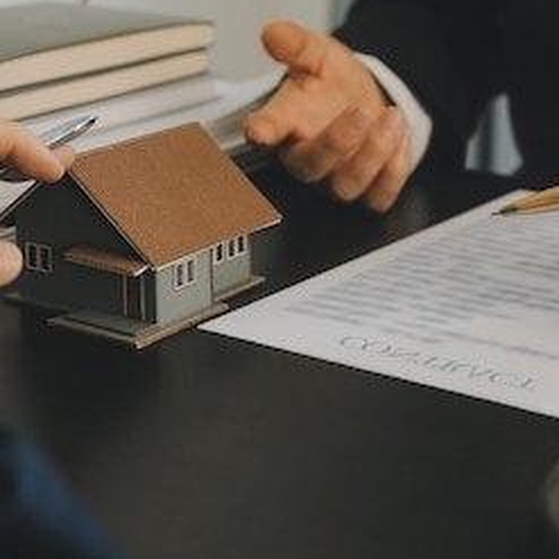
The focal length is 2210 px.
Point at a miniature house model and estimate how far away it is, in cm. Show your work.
Pixel: (141, 238)
Opposite edges: (10, 295), (261, 193)
Span in the image = sqrt((261 - 10)^2 + (295 - 193)^2) = 271 px
Actual span: about 10.1 cm
Distance from the camera = focal length * actual span / span in the image = 2210 * 10.1 / 271 = 82.4 cm
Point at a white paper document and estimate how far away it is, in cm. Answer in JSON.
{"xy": [487, 315], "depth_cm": 82.8}
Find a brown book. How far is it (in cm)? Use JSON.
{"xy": [5, 44], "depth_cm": 98.1}
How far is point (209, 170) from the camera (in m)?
0.844
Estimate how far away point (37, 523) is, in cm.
51.5
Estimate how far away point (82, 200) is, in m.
0.811
